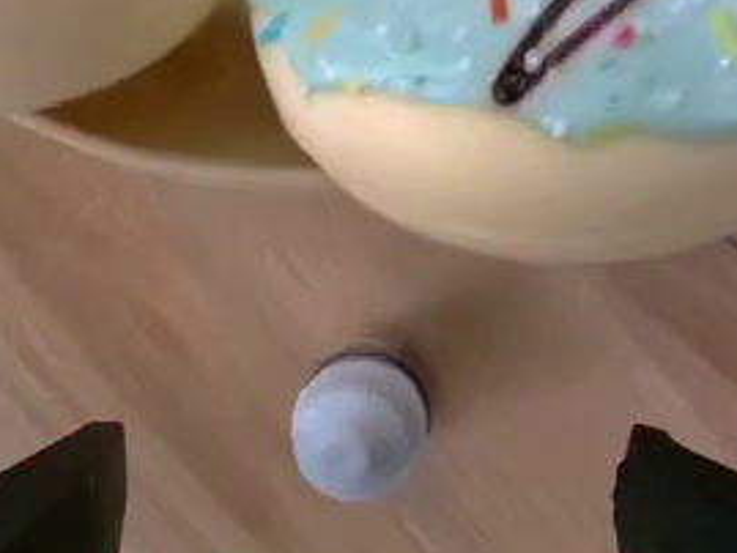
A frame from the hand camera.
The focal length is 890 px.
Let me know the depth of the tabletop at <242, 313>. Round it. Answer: 15 centimetres
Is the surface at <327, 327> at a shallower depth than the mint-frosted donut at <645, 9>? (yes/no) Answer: no
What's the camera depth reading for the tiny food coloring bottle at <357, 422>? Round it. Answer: 11 centimetres
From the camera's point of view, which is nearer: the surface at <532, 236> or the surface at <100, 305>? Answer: the surface at <532, 236>
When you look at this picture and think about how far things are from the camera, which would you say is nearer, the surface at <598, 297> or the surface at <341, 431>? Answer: the surface at <341, 431>
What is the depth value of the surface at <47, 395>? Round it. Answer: 15 centimetres
